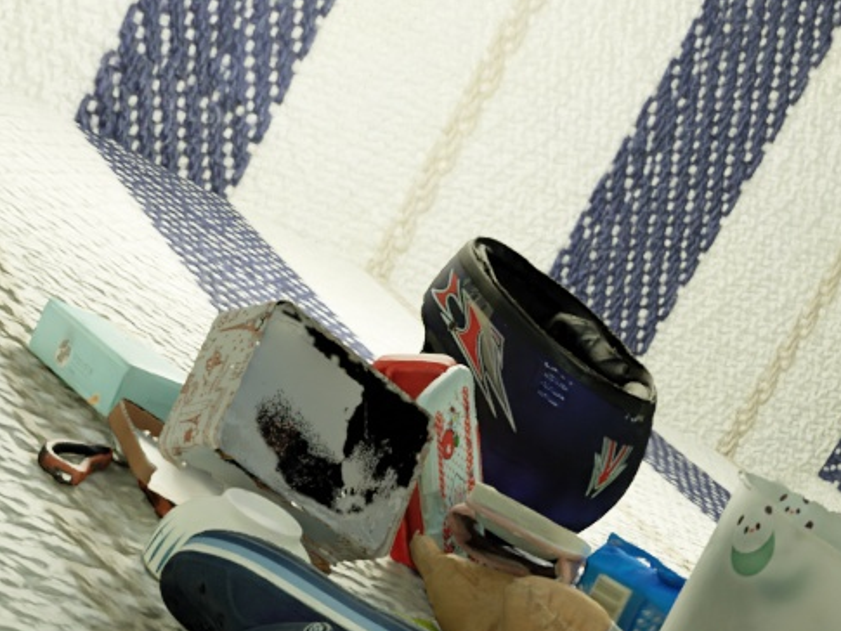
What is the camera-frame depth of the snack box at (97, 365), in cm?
133.4
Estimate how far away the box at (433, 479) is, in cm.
130.5
